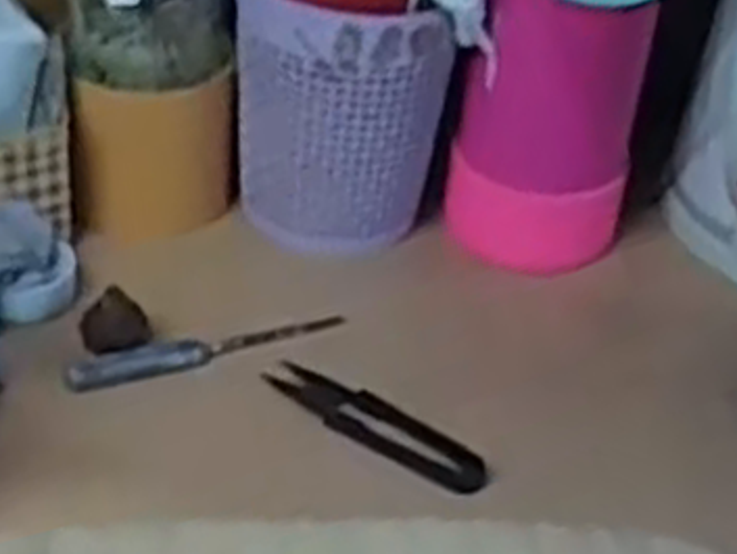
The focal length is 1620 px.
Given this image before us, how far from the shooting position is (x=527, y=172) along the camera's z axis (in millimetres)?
704

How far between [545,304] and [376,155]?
0.10 m

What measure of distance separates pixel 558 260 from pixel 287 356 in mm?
145

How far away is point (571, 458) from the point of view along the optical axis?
2.028ft

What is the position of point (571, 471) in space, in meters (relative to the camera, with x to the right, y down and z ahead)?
(0.076, 0.073, 0.612)

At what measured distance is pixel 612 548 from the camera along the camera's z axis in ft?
1.47

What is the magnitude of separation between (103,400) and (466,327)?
6.29 inches

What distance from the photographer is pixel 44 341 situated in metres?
0.66

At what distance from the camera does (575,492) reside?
0.60 meters

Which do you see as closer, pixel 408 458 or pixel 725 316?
pixel 408 458

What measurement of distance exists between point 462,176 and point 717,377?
0.457 feet

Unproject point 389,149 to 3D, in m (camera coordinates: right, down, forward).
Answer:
(0.009, -0.054, 0.698)

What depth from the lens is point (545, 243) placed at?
28.59 inches

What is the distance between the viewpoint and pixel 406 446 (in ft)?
2.02

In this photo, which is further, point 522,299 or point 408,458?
point 522,299

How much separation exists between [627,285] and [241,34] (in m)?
0.20

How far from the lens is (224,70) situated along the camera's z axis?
0.70m

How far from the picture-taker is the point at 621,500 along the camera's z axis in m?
0.60

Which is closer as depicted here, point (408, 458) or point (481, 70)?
point (408, 458)

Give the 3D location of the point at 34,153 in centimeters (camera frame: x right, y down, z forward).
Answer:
(-13.9, -5.1, 67.5)

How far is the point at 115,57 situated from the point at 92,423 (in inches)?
6.24
